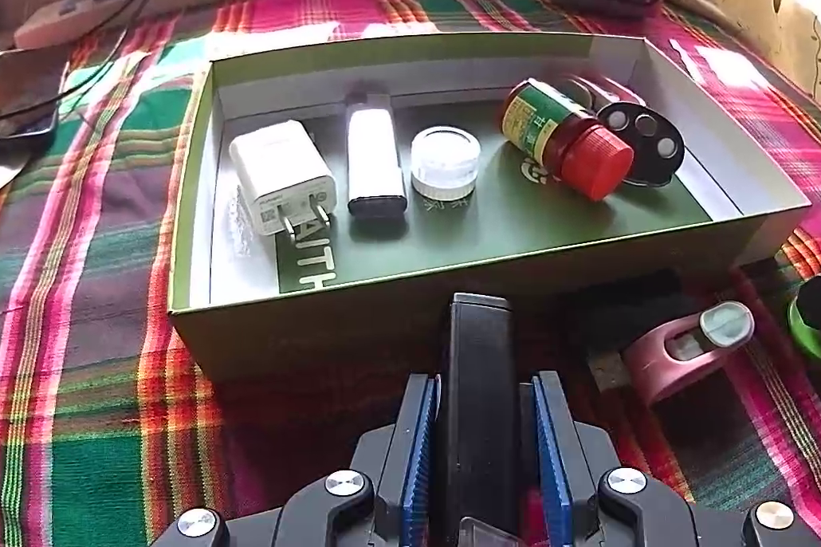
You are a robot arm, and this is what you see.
Q1. Suppose the image is a map with north at the top. Is the white charger at <281, 176> north of the slim black bar at <479, 358>?
A1. yes

Q2. Suppose a coordinate system puts the black disc at <646, 143> at a lower x than the white charger at <281, 176>. Toward which image side, right or left, does x increase?
A2. left

Q3. Suppose the image is mirrored top-to-bottom; is the black disc at <646, 143> then positioned higher in it than the slim black bar at <479, 358>?
A3. no

Q4. If the camera moved only as far as the slim black bar at <479, 358> is away, would it still fall short of the black disc at <646, 143>?
A4. yes

